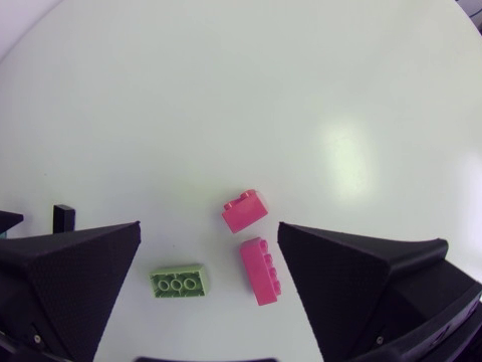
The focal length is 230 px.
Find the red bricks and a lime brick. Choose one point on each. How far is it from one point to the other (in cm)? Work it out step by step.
Red bricks: at (244, 210), depth ≈ 16.9 cm
Lime brick: at (179, 284), depth ≈ 22.7 cm
Offset across the image ≈ 11.2 cm
Depth offset = 22.7 − 16.9 = 5.8 cm
Total distance = √(offset across the image² + depth offset²) = √(11.2² + 5.8²) = 12.6 cm
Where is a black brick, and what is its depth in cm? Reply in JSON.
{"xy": [63, 217], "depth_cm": 26.9}
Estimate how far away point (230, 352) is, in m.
0.22
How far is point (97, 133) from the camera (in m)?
0.29
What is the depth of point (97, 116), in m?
0.29
